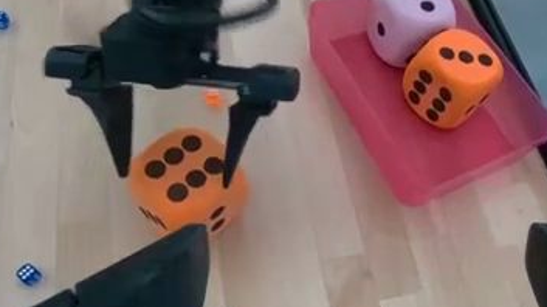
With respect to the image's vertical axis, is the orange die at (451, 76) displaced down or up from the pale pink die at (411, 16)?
down
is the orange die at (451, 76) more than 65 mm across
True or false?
true
